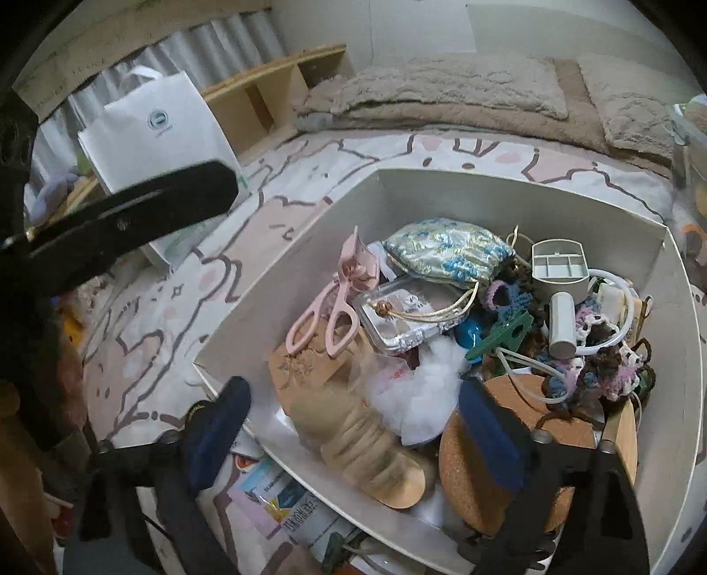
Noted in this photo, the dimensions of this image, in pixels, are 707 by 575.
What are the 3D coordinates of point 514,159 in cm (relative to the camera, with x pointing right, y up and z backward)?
(29.7, 27.1, -39.7)

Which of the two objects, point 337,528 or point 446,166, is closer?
point 337,528

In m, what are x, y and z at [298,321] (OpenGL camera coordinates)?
(-0.049, -0.015, -0.228)

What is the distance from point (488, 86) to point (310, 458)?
80.9 centimetres

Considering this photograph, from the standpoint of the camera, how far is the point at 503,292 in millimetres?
183

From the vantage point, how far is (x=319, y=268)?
0.809ft

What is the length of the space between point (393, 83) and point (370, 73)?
0.097 meters

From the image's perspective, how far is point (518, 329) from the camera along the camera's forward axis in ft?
0.516

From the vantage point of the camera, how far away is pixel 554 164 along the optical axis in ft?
1.173

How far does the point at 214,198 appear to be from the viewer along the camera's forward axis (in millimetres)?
71

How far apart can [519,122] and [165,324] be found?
2.792 ft

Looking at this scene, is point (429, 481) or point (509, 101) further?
point (509, 101)

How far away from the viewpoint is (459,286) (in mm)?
188

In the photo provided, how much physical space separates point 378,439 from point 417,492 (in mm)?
46

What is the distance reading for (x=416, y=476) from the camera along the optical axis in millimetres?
142

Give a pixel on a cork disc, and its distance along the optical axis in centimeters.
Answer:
(526, 407), 12.1 centimeters

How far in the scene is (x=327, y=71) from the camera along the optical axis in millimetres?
929

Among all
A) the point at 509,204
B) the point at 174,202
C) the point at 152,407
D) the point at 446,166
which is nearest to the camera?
the point at 174,202
